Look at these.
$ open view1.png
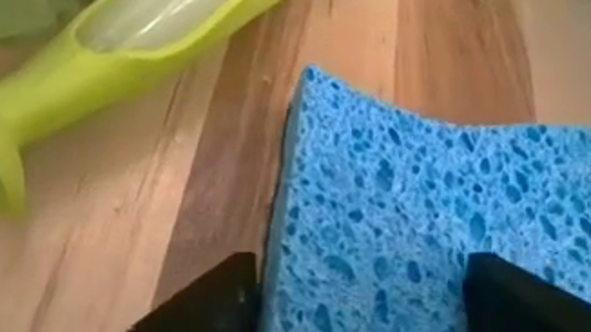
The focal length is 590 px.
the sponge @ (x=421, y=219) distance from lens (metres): 0.105
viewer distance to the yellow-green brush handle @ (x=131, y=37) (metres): 0.105
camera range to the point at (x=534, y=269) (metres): 0.107
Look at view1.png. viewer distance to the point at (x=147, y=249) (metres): 0.098
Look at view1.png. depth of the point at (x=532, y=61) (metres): 0.148
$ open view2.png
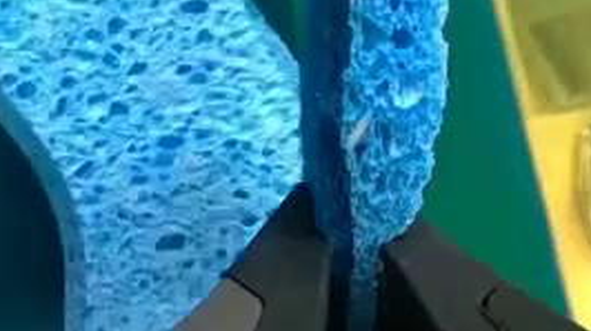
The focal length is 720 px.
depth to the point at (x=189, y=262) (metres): 0.147
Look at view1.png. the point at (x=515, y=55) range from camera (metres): 0.147
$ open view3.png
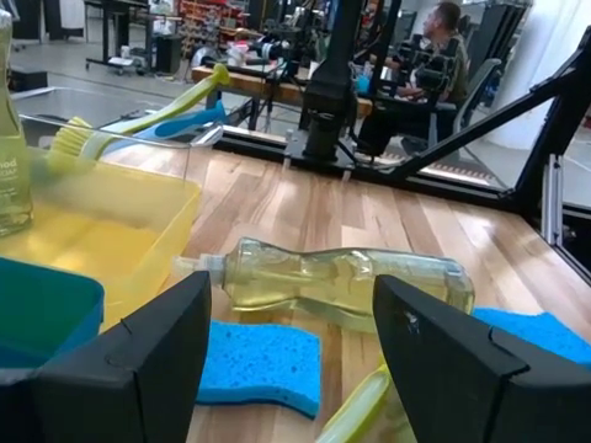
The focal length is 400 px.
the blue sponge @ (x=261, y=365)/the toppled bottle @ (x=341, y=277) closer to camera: blue sponge
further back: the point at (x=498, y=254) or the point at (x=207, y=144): point at (x=498, y=254)
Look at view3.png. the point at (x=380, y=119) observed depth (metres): 2.382
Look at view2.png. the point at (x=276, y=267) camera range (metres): 0.078
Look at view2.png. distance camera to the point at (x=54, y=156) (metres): 0.138
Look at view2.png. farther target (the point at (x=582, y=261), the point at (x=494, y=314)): point at (x=582, y=261)
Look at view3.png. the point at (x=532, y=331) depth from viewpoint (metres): 0.399
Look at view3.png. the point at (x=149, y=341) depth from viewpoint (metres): 0.065
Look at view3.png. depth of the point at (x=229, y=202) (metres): 0.582
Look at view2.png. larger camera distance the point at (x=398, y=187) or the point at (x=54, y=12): point at (x=54, y=12)
